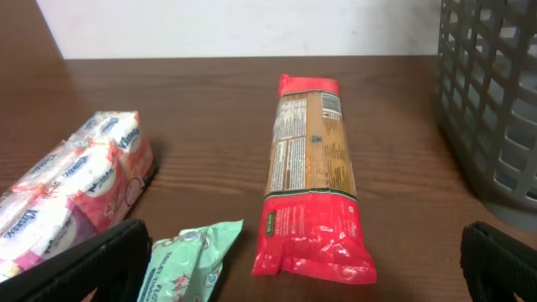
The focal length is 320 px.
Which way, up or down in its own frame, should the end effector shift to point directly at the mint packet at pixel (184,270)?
You'd move down.

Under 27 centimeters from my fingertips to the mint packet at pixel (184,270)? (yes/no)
yes

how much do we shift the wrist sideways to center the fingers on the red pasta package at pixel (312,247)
Best guess: 0.7 centimeters right.

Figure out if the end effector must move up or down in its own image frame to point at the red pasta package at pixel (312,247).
Down, in the image.

